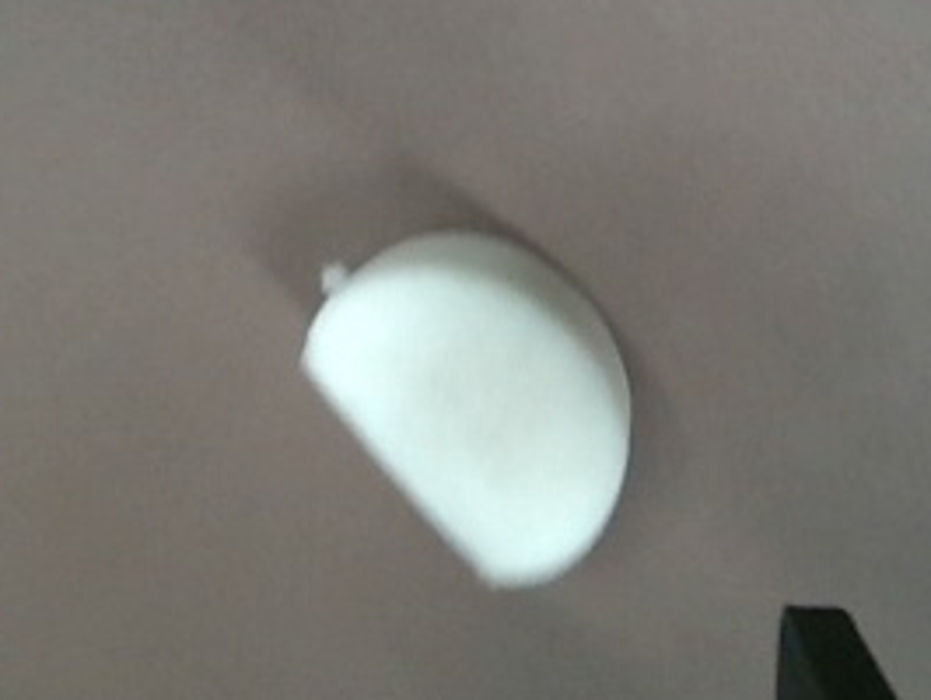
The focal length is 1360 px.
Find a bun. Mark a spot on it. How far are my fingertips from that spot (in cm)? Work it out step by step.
Where the fingertips would meet: pixel (377, 685), depth ~ 16.4 cm
Bun: pixel (470, 407), depth ~ 23.8 cm
Ahead = object depth - fingertip depth = 23.8 - 16.4 = 7.4 cm
Right of the fingertips ~ 1.2 cm
Down from the fingertips ~ -2.1 cm
Distance = sqrt(ahead**2 + right**2 + down**2) = sqrt(7.4**2 + 1.2**2 + (-2.1)**2) = 7.8 cm
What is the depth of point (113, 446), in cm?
27.7
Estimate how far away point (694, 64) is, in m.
0.249
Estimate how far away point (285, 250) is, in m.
0.265
